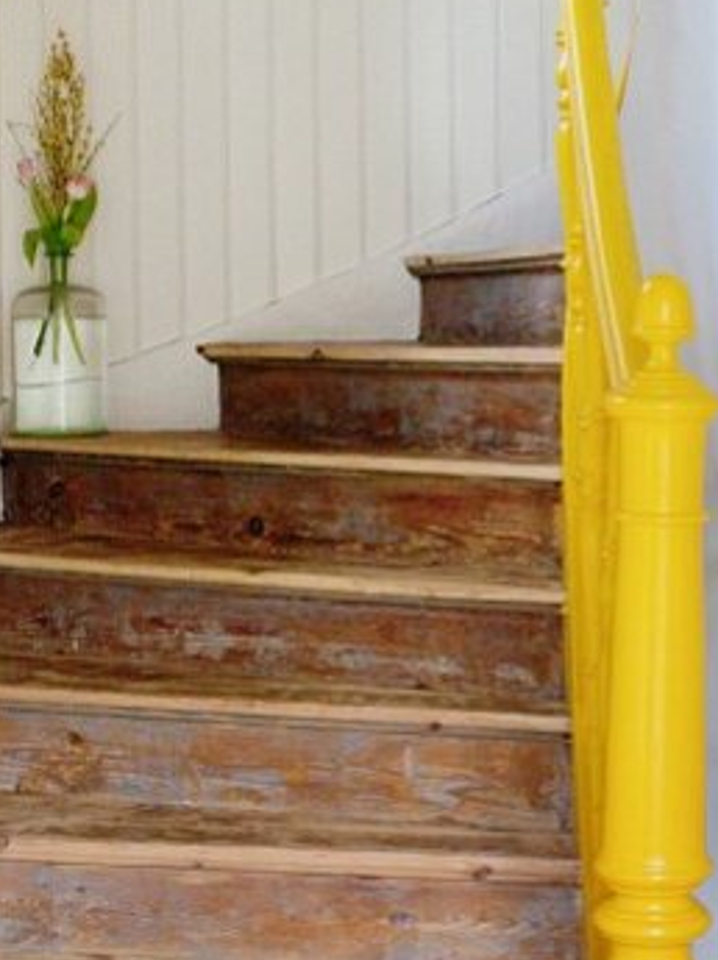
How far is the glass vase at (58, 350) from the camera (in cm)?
364.3
